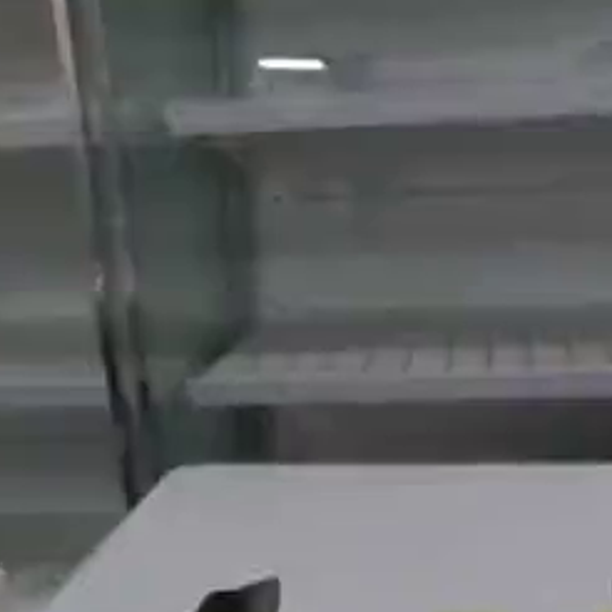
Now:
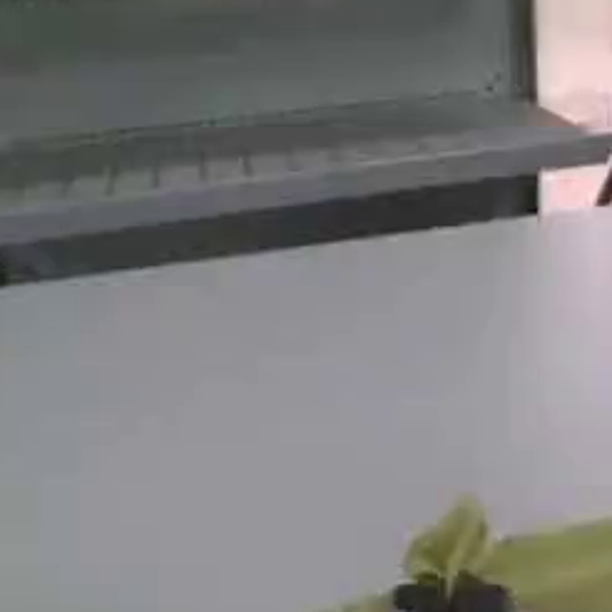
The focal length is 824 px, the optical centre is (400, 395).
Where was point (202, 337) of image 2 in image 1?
[409, 539]
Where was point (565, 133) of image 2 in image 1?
out of view
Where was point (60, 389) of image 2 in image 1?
[288, 568]
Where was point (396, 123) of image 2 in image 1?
out of view
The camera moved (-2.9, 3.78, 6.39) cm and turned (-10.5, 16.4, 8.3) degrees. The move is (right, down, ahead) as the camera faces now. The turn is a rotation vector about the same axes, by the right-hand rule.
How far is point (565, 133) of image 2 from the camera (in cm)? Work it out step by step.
In image 1: out of view, so can't triangulate
Estimated depth ≈ 110.6 cm
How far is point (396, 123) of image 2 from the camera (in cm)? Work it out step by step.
In image 1: out of view, so can't triangulate
Estimated depth ≈ 123.0 cm
